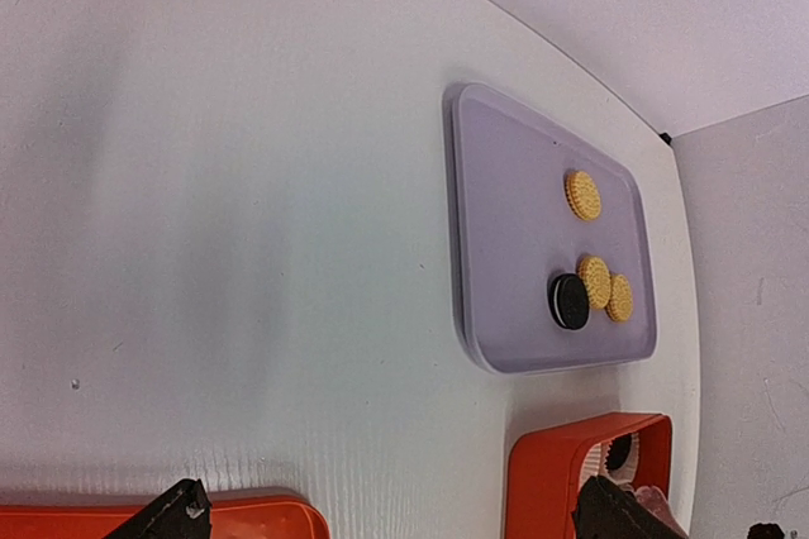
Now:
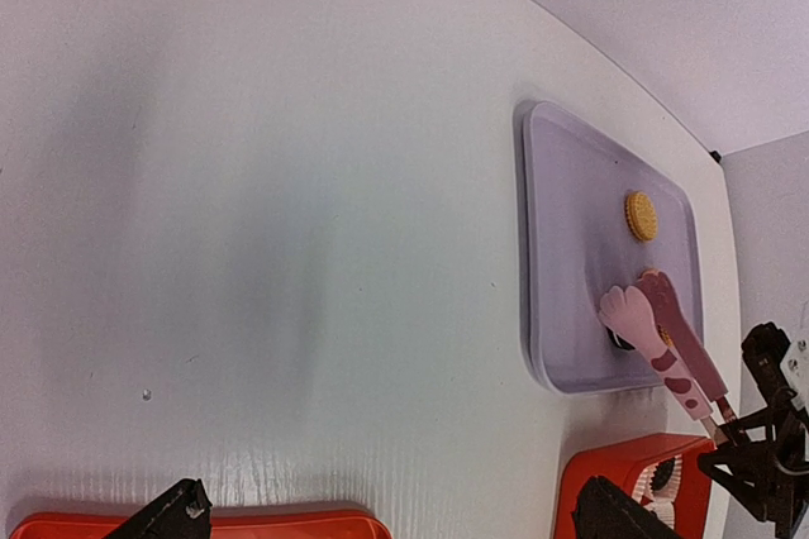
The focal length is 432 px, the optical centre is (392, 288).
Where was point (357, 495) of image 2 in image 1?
[289, 480]
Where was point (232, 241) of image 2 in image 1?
[153, 229]
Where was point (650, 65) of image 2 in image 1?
[592, 47]
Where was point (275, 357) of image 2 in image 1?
[197, 342]
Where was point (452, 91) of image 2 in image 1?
[377, 76]
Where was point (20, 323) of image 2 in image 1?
out of view
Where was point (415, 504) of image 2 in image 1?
[351, 489]
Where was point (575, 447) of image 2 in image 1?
[521, 428]
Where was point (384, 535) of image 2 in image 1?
[319, 522]
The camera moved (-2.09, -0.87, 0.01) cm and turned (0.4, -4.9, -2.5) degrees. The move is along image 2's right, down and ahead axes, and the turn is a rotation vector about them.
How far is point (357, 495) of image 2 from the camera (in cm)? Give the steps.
In image 1: (289, 480)
Lens distortion: too large to triangulate
Estimated depth ≈ 20.1 cm
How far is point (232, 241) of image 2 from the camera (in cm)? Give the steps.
In image 1: (153, 229)
Lens distortion: too large to triangulate
Estimated depth ≈ 18.6 cm
